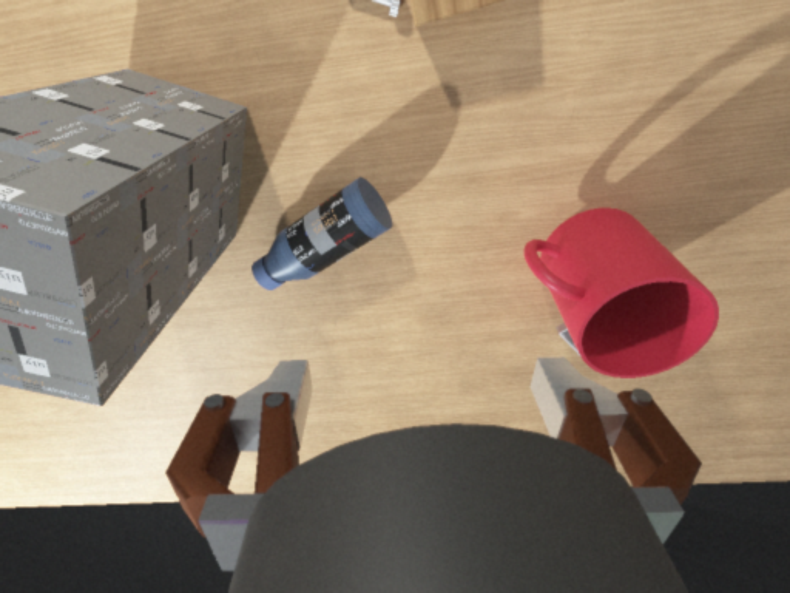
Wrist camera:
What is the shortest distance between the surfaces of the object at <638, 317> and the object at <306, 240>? Around 4.2 inches
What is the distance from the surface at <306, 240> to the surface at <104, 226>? Around 6.3 inches
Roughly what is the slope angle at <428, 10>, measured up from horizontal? Around 0 degrees
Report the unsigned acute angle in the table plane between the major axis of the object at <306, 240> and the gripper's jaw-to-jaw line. Around 35 degrees
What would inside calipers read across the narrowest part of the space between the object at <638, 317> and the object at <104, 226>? Around 9.1 inches
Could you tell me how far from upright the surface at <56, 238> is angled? Around 90 degrees
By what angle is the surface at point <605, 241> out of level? Around 90 degrees
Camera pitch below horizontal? Around 54 degrees
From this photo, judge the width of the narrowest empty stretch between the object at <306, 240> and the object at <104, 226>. Around 1.0 inches
